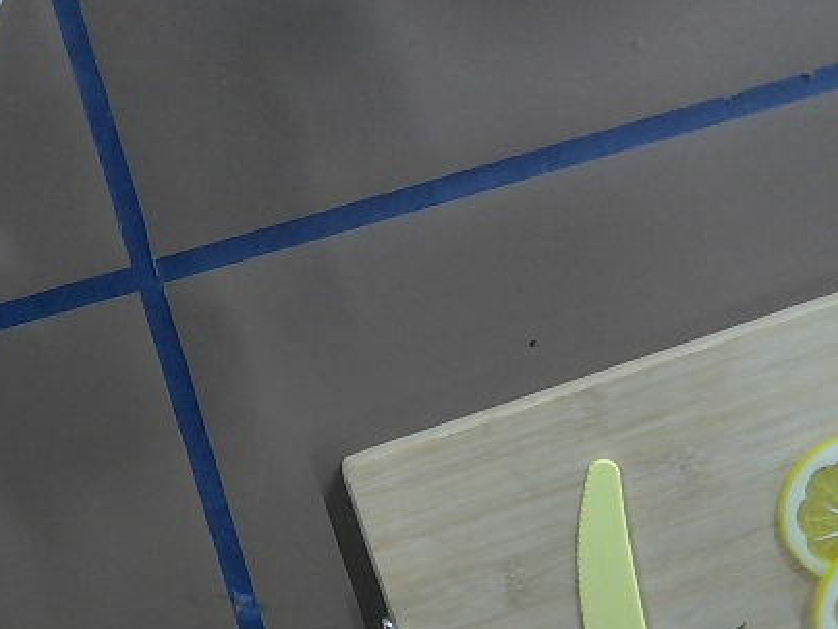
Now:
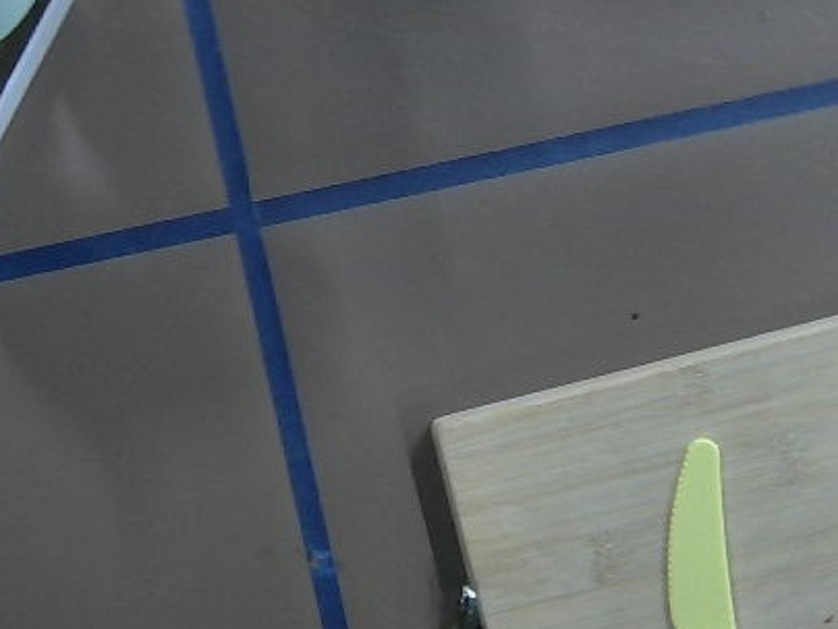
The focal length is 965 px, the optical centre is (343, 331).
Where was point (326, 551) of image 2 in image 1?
[249, 594]
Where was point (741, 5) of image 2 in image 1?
[611, 37]
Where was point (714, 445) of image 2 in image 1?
[614, 464]
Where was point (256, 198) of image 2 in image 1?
[157, 256]
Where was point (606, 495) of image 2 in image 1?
[515, 520]
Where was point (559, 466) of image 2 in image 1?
[466, 495]
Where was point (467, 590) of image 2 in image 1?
[387, 623]
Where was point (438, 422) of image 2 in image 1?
[347, 461]
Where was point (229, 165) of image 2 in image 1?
[128, 225]
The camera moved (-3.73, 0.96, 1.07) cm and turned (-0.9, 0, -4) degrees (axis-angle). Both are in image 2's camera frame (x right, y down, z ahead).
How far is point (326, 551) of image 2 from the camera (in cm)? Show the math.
Match in image 1: (249, 594)
Lens distortion: small
Corrected for the turn = (249, 594) rotated by (0.9, 0, 4) degrees = (232, 571)
Disparity in x = 232 - 326 = -94 px
Pixels from centre = 232 - 343 = -111 px
Depth = (focal length * move right - pixels from centre * move ahead) / disparity = (965 * (-3.73) - (-111) * 1.07) / (-94) = (-3599.45 - (-118.77)) / (-94) = -3480.68 / (-94) = 37.0 cm
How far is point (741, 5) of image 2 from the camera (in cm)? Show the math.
Match in image 1: (611, 37)
Lens distortion: small
Corrected for the turn = (611, 37) rotated by (0.9, 0, 4) degrees = (633, 40)
Disparity in x = 633 - 741 = -108 px
Pixels from centre = 633 - 343 = 290 px
Depth = (focal length * move right - pixels from centre * move ahead) / disparity = (965 * (-3.73) - 290 * 1.07) / (-108) = (-3599.45 - 310.3) / (-108) = -3909.75 / (-108) = 36.2 cm
